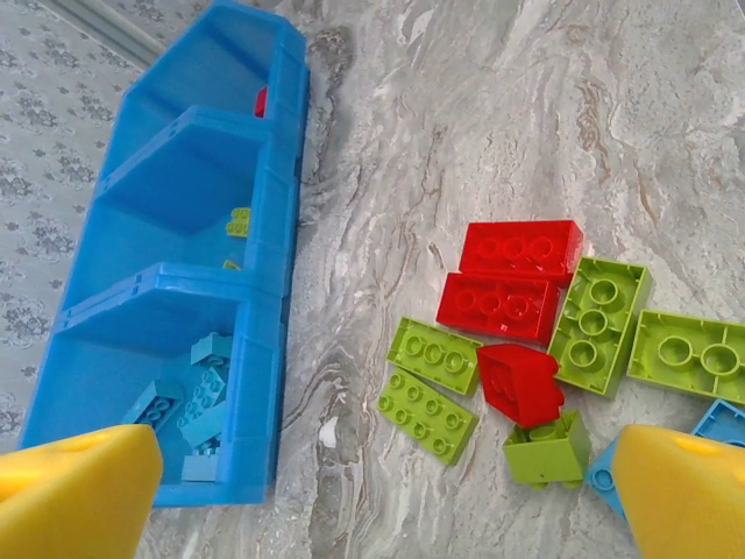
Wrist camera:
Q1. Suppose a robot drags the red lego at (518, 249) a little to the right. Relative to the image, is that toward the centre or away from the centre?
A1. away from the centre

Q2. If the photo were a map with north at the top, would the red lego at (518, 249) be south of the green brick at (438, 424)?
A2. no

